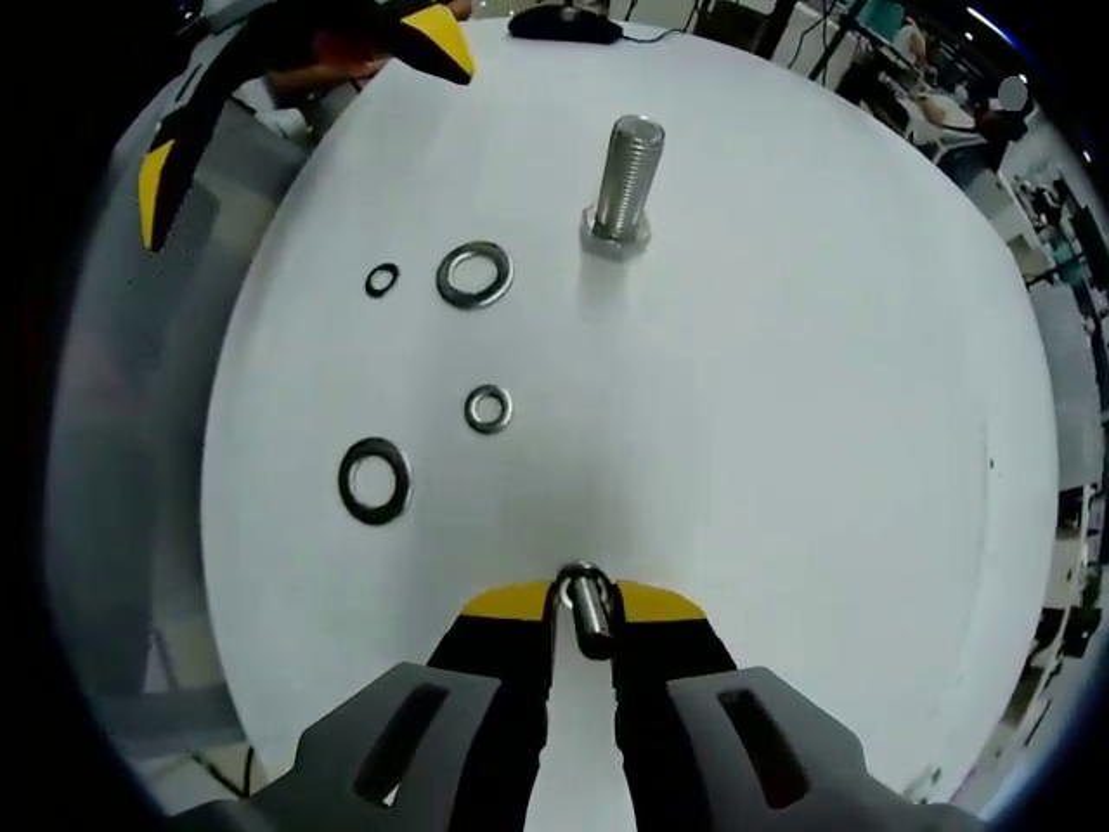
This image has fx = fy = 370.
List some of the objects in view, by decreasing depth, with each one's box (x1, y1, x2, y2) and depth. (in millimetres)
1. metal washer: [437, 241, 513, 310]; 151 mm
2. metal washer: [464, 385, 513, 435]; 142 mm
3. large silver bolt: [580, 114, 665, 258]; 139 mm
4. small black ring: [338, 437, 412, 525]; 135 mm

